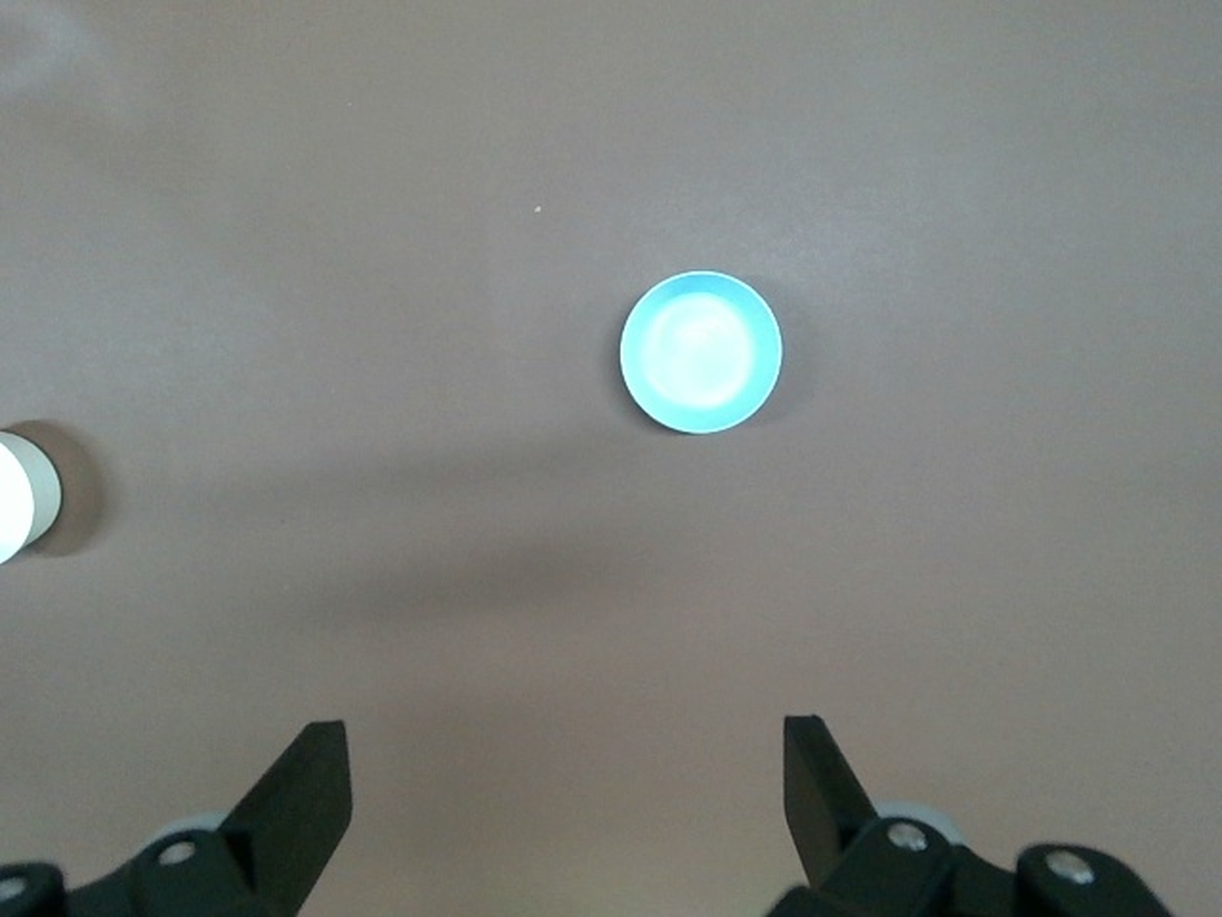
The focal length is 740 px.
Query: From this photo, how wide is the blue bowl at (701, 352)? [cm]
Result: 12.6
Query: Estimate the camera's range to the white bowl at (23, 493). [cm]
Result: 57.5
Query: distance camera the blue bowl at (701, 352)
[cm]
Result: 58.9
